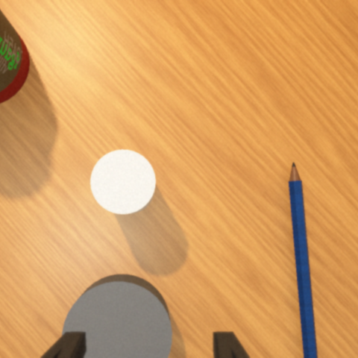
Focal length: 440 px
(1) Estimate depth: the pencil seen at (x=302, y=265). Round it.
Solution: 24 cm
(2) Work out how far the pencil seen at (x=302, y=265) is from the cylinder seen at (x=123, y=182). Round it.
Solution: 11 cm
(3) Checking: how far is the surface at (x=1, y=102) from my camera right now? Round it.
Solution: 24 cm
